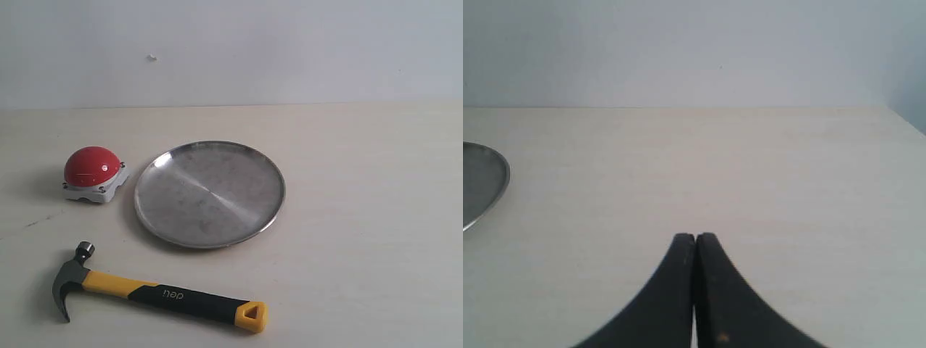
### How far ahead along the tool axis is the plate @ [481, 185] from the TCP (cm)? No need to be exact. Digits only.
30

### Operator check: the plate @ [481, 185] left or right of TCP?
left

